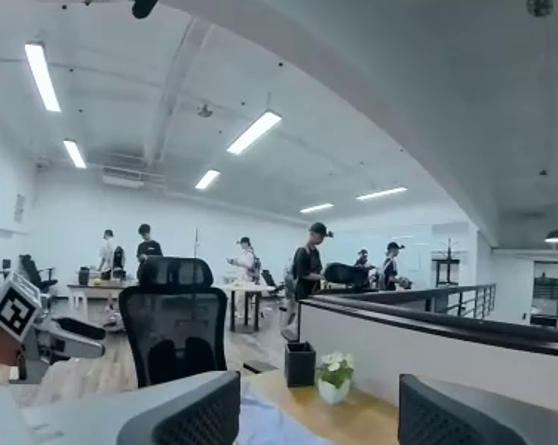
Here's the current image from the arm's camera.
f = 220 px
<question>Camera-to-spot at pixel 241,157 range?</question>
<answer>17.0 ft.</answer>
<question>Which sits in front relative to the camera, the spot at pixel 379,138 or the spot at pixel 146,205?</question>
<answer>The spot at pixel 379,138.</answer>
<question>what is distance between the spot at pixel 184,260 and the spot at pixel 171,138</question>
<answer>13.9 ft.</answer>
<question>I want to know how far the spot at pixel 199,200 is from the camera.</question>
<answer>20.0 ft.</answer>
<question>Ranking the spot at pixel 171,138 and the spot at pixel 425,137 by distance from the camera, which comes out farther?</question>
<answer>The spot at pixel 171,138.</answer>
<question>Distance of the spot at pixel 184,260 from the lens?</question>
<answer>3.7 ft.</answer>
